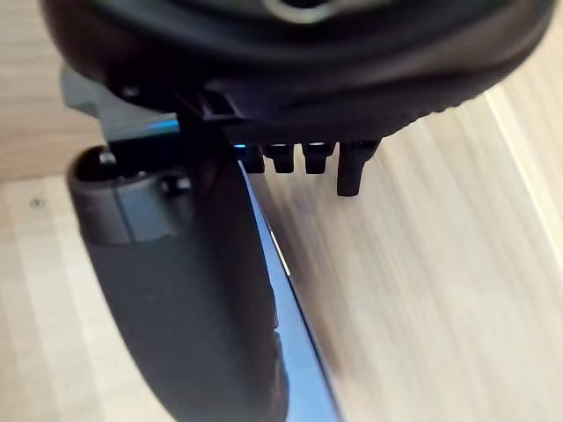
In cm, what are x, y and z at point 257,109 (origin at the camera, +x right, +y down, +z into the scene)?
(-0.7, -2.4, 6.0)

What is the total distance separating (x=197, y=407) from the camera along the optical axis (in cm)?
6.5

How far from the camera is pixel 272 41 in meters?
0.045

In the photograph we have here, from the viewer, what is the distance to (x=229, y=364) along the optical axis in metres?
0.063

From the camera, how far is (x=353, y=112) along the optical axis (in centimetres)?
6.1

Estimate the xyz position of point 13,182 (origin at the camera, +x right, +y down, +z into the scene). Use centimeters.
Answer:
(-25.2, -2.9, 24.1)

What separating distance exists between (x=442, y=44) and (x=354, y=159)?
0.064 m

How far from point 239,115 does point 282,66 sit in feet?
0.058

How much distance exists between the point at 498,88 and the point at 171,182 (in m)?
0.155

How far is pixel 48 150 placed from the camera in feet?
0.728

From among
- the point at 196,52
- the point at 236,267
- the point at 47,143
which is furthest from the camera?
the point at 47,143

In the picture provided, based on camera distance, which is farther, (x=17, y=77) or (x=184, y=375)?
(x=17, y=77)

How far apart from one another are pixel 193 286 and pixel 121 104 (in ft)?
0.124

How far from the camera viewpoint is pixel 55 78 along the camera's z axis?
0.526ft

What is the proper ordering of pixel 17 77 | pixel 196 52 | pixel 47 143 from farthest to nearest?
1. pixel 47 143
2. pixel 17 77
3. pixel 196 52

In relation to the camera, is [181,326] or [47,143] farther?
[47,143]

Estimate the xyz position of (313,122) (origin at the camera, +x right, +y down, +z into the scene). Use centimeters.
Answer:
(0.7, -2.3, 6.7)

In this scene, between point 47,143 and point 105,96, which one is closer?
point 105,96

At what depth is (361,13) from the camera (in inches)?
1.65

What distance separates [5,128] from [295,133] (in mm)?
229

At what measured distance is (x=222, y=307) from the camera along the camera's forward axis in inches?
2.38

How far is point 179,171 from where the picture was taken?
50 millimetres

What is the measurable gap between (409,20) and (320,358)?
161 millimetres
